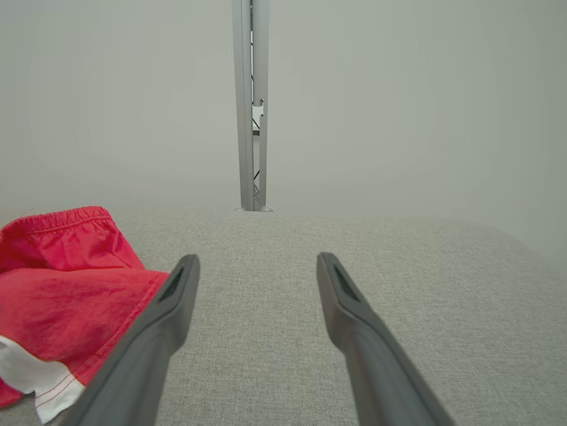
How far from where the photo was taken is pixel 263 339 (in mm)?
221

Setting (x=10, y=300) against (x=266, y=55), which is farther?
(x=266, y=55)

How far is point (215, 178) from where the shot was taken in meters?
0.74

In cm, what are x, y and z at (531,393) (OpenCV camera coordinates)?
(17.2, 12.4, 20.0)

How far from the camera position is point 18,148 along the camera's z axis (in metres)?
0.69

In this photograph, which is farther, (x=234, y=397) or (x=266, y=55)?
(x=266, y=55)

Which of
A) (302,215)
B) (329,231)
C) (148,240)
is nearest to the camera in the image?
(148,240)

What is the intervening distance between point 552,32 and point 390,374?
83.8cm

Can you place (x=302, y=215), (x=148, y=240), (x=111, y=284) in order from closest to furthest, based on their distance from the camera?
(x=111, y=284) → (x=148, y=240) → (x=302, y=215)

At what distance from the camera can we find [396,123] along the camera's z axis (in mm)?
695

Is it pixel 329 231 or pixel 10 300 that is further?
pixel 329 231

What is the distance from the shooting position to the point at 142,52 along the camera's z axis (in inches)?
24.47

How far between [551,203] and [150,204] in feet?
3.35

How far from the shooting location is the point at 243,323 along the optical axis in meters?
0.23

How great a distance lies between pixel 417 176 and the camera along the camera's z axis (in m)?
0.74

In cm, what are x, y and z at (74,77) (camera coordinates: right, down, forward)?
(-47.7, -31.1, 63.5)

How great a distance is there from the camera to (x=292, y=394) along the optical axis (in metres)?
0.18

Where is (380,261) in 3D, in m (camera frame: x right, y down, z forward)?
(0.109, 0.056, 0.338)

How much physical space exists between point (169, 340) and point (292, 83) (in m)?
0.67

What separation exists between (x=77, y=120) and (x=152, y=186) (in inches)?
9.00

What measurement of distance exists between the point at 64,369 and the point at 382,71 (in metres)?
0.72

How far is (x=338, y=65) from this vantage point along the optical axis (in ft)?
2.13

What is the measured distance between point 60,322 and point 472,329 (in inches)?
12.60
